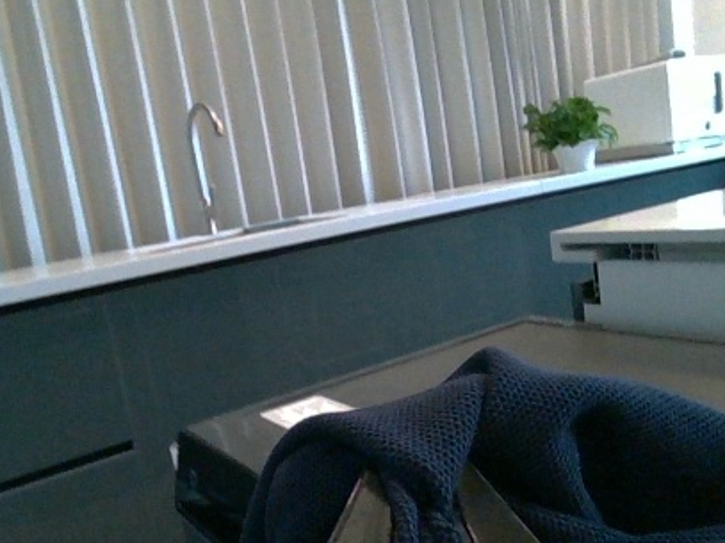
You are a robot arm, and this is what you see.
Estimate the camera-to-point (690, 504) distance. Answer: Somewhere near 100 mm.
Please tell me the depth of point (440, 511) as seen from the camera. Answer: It's about 80 mm away.
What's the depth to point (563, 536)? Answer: Around 93 mm.
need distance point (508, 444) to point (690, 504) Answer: Best guess: 28 mm.
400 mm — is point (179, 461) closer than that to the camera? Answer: no
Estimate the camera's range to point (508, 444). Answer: The depth is 98 mm.
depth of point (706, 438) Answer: It's about 103 mm away.
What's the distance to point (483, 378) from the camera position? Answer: Maybe 103 mm.
